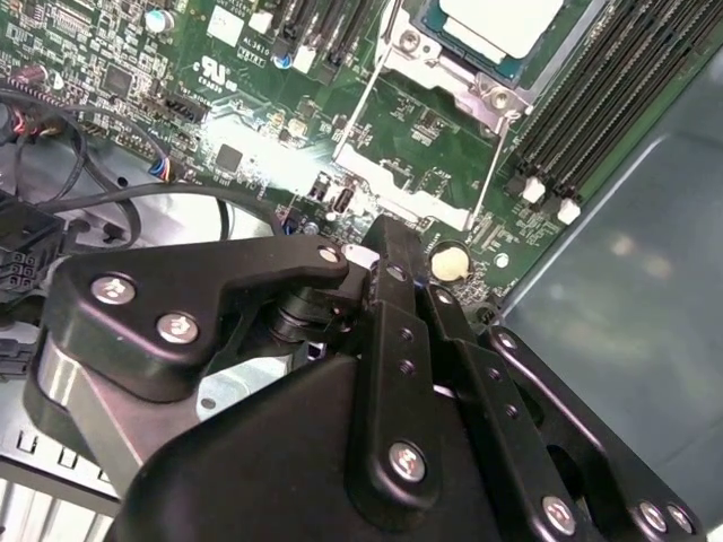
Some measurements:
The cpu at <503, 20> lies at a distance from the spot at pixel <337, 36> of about 0.069 m.
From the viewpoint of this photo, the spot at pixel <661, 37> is 0.185 m away.
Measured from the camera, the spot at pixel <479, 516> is 0.071 m away.
